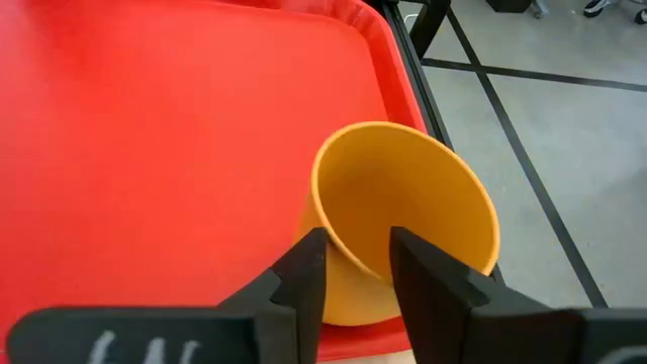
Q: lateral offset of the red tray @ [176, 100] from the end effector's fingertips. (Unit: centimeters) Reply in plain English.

The lateral shift required before the jaws line up with the red tray @ [176, 100] is 12.6 cm left.

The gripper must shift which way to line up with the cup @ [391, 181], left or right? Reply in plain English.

To bring the tool in line with the cup @ [391, 181], nudge it right.

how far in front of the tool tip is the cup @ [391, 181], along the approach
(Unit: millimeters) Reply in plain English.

Along the gripper's pointing direction, the cup @ [391, 181] lies ahead of the fingertips by 53 mm.

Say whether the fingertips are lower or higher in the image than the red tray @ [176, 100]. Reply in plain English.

In the image, the fingertips appear lower than the red tray @ [176, 100].

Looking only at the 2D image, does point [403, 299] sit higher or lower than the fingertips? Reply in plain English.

In the 2D image, point [403, 299] appears lower than the fingertips.

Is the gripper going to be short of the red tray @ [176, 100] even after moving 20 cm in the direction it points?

no

